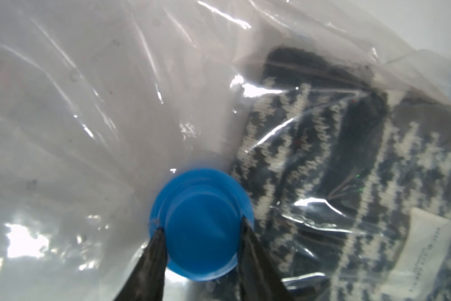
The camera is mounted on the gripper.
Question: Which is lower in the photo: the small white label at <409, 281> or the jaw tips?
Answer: The small white label at <409, 281> is lower in the photo.

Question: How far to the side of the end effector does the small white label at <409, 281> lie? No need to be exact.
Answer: Roughly 0.13m to the right.

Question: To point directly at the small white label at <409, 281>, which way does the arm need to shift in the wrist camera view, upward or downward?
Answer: Down from the camera's view.

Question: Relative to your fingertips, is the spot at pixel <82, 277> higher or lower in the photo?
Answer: The spot at pixel <82, 277> is lower in the photo.

